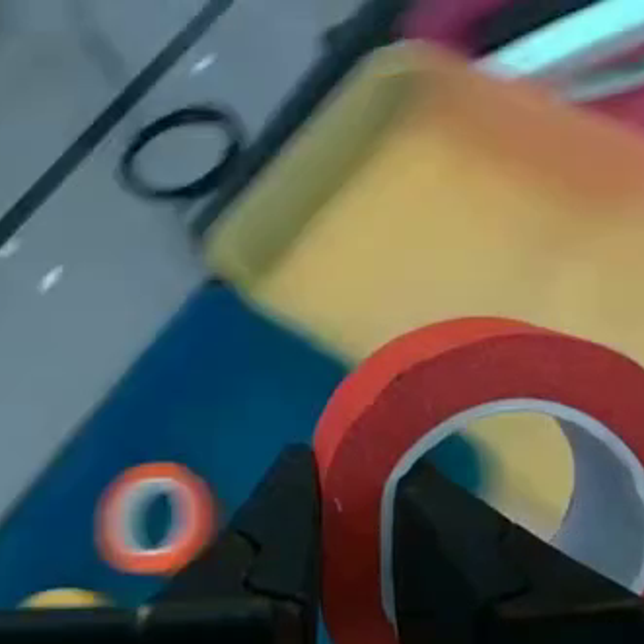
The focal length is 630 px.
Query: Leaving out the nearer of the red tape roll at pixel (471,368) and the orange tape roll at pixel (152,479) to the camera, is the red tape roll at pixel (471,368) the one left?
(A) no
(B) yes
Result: A
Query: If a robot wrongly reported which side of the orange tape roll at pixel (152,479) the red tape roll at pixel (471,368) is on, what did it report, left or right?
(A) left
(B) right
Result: A
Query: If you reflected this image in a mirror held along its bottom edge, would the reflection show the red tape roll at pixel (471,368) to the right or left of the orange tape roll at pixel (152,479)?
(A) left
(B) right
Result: B
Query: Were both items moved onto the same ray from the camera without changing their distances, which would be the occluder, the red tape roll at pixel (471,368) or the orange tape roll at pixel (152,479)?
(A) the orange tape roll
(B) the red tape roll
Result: B
